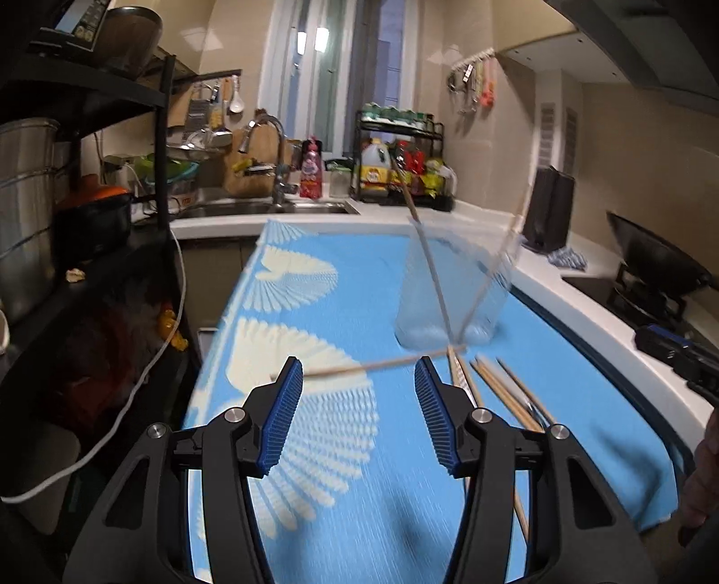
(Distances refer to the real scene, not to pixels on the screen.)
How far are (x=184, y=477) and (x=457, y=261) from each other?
0.30 m

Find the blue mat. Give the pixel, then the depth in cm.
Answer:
(360, 279), 50.4 cm

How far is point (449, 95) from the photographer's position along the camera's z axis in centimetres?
101.0

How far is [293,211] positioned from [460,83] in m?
0.94

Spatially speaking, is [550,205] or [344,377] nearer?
[344,377]

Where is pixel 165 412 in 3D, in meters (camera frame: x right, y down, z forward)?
(-0.480, 0.297, 0.510)

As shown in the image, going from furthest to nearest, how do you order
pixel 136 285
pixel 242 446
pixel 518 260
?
pixel 136 285
pixel 518 260
pixel 242 446

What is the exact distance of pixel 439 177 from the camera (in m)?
1.09

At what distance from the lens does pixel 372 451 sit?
201 millimetres

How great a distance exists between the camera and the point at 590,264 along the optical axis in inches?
25.48

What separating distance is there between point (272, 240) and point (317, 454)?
0.53 m

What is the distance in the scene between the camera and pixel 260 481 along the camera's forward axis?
0.16 m

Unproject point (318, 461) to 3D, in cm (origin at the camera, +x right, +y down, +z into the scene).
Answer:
(-3.3, 13.3, 18.7)

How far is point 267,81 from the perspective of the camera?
3.295ft

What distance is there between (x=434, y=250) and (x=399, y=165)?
3.157ft

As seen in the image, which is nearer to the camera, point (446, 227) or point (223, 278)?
point (446, 227)

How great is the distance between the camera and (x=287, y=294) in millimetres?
428

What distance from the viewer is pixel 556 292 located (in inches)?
15.89

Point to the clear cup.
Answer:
[450, 292]
